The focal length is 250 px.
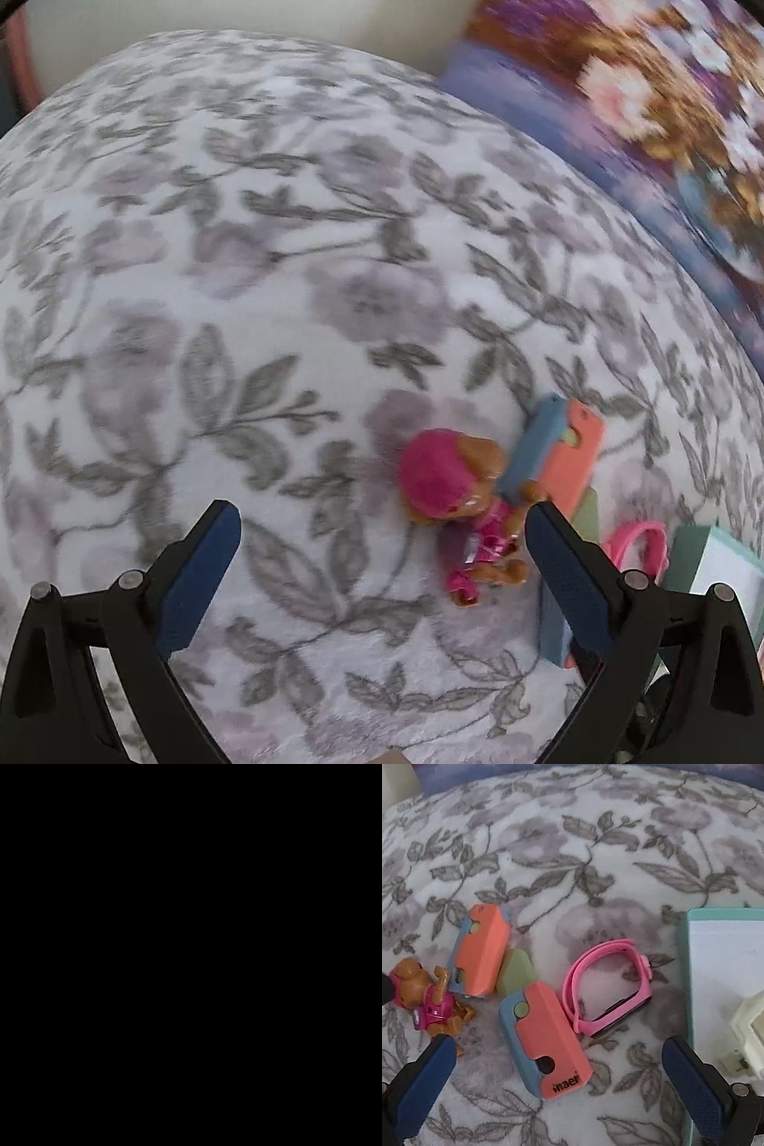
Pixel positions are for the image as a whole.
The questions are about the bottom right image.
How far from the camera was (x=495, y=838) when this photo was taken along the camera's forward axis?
232 millimetres

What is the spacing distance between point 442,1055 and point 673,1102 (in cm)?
14.0

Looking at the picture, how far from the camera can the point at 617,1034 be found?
154 millimetres

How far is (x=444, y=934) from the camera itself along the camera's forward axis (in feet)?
0.648

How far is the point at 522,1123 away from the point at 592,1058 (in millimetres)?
67

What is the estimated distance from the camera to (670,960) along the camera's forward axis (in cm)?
16.7

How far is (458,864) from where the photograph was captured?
22.6 cm

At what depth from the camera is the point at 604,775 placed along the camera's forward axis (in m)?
0.257

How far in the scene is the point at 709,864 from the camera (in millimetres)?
192

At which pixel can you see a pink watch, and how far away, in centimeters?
(609, 989), 16.5 centimeters

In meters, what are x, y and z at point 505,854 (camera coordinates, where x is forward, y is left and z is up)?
(0.220, 0.063, 0.097)

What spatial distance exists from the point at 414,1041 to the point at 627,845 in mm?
250

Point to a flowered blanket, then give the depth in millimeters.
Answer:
(552, 848), 215 millimeters

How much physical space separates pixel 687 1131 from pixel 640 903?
163 mm

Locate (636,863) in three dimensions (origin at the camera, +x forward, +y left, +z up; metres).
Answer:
(0.199, -0.055, 0.078)

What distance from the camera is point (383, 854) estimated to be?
270 mm

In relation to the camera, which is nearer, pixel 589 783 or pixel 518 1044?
pixel 518 1044

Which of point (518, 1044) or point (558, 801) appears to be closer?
point (518, 1044)

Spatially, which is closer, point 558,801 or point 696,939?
point 696,939
